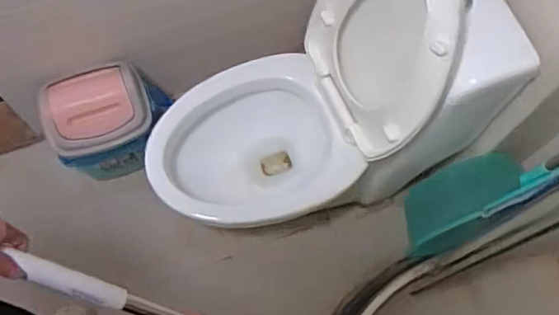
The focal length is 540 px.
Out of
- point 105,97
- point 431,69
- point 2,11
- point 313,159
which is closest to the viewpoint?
point 431,69

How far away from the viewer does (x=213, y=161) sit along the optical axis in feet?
4.855

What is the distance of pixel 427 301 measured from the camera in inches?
57.06

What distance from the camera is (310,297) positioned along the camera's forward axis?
145.5 cm

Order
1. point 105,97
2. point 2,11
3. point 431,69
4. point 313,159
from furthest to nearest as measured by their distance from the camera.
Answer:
point 313,159 → point 105,97 → point 2,11 → point 431,69

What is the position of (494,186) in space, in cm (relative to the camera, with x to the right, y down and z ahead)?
(47.1, 6.4, 119.4)

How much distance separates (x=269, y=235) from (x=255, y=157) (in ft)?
0.791

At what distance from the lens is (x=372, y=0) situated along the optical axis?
1.099m

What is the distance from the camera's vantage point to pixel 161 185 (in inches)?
47.49

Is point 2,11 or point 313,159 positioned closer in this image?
point 2,11

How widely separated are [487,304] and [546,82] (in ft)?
2.059

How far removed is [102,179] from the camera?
160.0 centimetres

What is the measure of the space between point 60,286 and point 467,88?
0.729 m

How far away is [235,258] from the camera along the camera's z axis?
4.964 ft

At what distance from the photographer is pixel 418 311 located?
56.93 inches

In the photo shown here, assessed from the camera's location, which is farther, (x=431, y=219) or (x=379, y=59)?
(x=431, y=219)

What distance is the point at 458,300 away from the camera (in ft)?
4.648

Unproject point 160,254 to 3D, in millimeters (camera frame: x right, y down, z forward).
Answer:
(-333, 271, 1520)

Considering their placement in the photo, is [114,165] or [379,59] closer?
[379,59]

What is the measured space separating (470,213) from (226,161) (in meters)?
0.643

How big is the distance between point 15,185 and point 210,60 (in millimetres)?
665

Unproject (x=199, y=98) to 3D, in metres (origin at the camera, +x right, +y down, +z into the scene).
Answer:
(-0.186, -0.136, 1.259)

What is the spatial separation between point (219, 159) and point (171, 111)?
0.921 feet
